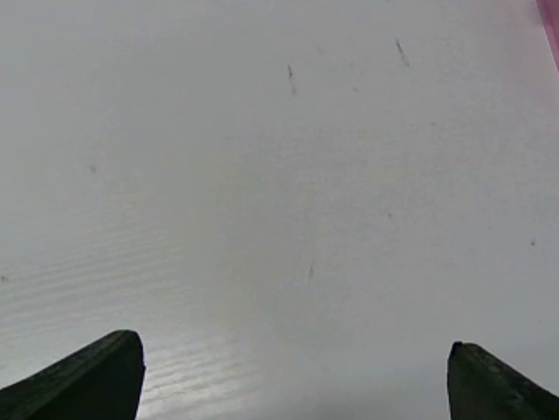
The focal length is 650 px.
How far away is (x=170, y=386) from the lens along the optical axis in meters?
0.29

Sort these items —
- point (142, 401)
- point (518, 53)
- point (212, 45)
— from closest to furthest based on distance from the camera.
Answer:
1. point (142, 401)
2. point (212, 45)
3. point (518, 53)

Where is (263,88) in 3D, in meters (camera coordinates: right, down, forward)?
(-0.008, -0.062, 0.342)

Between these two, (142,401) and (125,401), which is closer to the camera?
(125,401)

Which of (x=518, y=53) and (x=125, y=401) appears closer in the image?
(x=125, y=401)

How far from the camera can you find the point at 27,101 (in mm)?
323

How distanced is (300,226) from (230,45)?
0.10 metres

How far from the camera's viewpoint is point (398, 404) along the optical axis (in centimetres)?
29.7

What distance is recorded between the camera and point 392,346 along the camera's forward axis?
306 mm

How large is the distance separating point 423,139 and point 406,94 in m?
0.03

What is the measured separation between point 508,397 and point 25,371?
0.24 m

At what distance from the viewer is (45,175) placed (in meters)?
0.31

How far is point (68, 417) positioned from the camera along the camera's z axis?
107 mm

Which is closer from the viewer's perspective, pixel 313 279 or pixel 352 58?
pixel 313 279

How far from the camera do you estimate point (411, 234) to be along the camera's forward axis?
326 mm

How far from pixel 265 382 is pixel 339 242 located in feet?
0.26

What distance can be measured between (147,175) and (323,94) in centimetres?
10.0

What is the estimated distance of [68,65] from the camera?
0.33 meters

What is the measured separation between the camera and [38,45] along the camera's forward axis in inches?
13.14

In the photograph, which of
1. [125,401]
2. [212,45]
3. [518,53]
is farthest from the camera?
[518,53]

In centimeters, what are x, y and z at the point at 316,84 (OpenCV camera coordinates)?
(2.0, -6.5, 34.6)

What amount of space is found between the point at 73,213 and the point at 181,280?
5.9 cm

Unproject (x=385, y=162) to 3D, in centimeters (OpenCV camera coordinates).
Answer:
(5.5, -2.4, 33.7)
